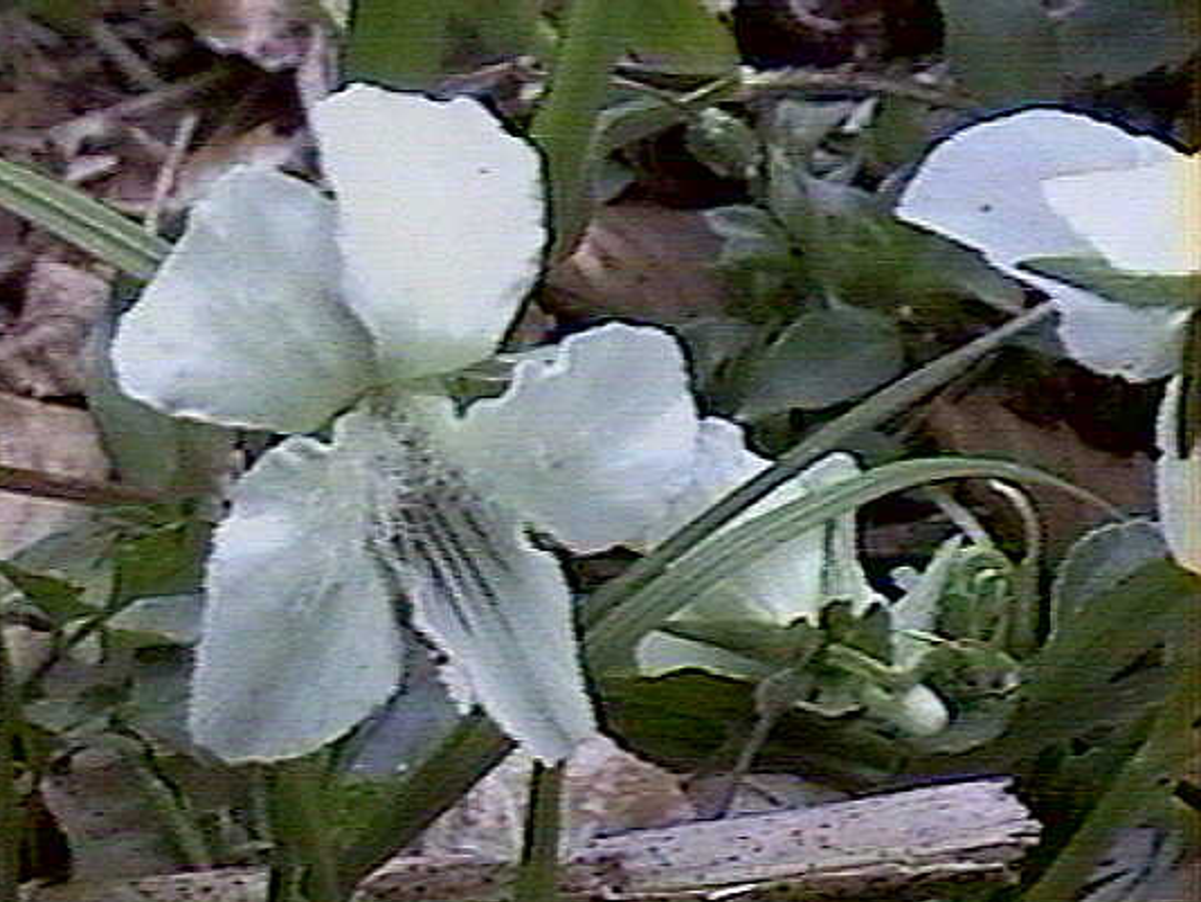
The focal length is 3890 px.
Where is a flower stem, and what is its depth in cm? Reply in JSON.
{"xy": [822, 442], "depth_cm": 17.1}
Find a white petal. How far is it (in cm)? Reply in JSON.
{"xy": [293, 612], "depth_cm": 15.1}
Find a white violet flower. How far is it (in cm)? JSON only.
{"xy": [399, 437], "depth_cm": 15.5}
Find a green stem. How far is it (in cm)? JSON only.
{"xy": [651, 567], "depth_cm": 17.0}
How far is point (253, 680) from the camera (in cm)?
15.1
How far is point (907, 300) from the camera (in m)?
0.24
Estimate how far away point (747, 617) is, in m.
0.18
